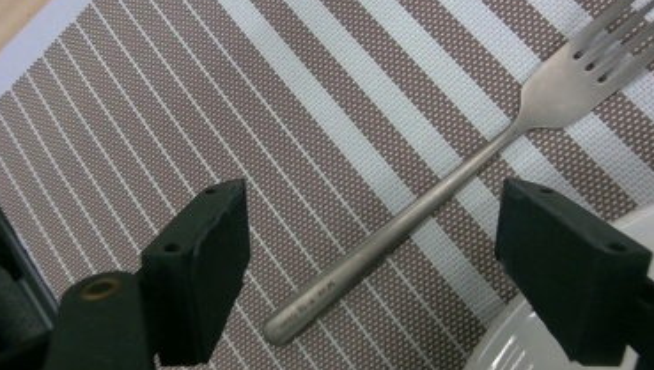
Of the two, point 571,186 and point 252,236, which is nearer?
point 571,186

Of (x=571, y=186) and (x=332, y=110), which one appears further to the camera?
(x=332, y=110)

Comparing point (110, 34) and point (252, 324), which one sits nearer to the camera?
point (252, 324)

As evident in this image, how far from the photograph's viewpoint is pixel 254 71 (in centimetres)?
17.7

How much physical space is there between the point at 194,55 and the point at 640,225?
187 mm

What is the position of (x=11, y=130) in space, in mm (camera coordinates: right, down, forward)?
(-173, -30, 217)

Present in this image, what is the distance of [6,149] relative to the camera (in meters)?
0.218

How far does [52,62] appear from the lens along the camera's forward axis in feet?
0.693

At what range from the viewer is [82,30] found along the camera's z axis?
0.680ft

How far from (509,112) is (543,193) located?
71mm

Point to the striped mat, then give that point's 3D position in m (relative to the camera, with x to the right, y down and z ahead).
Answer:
(233, 96), at (-0.043, -0.041, 0.179)

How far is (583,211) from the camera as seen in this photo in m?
0.078

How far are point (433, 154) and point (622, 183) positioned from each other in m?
0.068

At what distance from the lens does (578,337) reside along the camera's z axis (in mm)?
68

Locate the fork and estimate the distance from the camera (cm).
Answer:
[562,89], 14.0 cm

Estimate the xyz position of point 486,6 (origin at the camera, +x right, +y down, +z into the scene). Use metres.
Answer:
(0.065, -0.072, 0.150)

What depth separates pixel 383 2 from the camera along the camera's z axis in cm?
16.2

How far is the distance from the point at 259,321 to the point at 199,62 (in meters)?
0.123

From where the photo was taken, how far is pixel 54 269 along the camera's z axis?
0.667 feet
